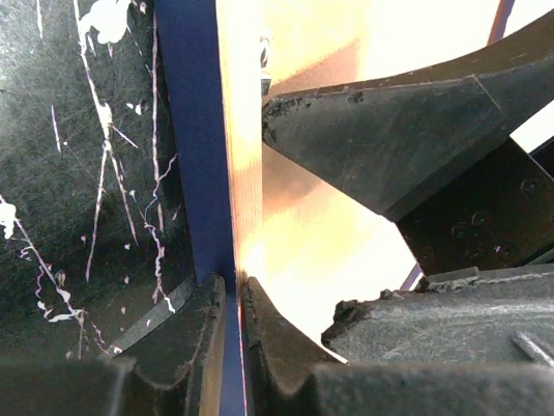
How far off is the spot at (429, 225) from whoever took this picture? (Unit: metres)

0.162

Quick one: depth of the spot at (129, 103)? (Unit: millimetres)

104

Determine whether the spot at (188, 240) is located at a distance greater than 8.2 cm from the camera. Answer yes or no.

Yes.

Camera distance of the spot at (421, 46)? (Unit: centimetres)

23.5

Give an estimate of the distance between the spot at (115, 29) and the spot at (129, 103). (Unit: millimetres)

17

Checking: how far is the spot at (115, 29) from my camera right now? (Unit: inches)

3.7

